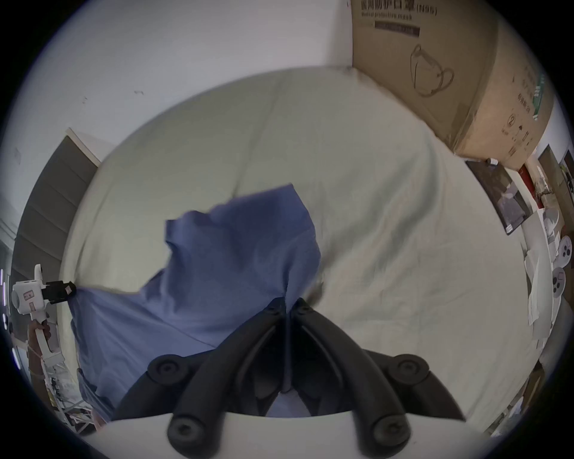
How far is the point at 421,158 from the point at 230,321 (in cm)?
33.8

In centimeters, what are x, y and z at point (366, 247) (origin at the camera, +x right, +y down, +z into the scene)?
(8.0, 1.7, 15.8)

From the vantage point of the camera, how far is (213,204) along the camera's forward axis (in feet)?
0.68

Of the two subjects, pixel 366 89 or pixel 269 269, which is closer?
pixel 269 269

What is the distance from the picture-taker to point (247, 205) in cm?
18.8

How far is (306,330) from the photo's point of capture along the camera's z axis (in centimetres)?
7.2

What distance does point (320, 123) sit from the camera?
252mm

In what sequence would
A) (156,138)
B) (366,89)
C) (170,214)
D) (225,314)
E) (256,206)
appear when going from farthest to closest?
1. (156,138)
2. (366,89)
3. (170,214)
4. (256,206)
5. (225,314)

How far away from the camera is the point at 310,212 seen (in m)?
0.18

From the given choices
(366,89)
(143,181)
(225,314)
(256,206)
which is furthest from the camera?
(366,89)

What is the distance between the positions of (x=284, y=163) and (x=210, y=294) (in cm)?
18.5

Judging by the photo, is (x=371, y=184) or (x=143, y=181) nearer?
(x=371, y=184)

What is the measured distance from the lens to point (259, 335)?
0.07 meters

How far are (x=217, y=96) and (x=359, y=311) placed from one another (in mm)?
649

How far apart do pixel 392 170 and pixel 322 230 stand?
135 millimetres

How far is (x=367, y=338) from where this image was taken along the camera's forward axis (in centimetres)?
12.3

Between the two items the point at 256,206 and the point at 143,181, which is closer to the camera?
the point at 256,206

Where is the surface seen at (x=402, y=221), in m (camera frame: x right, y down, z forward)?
(0.129, -0.009, 0.161)

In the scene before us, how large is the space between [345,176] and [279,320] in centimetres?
18.1

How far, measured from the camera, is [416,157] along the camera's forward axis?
198mm

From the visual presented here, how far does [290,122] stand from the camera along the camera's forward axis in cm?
26.4

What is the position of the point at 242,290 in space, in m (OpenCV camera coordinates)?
(-0.043, 0.058, 0.154)

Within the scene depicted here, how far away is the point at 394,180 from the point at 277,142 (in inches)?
7.00
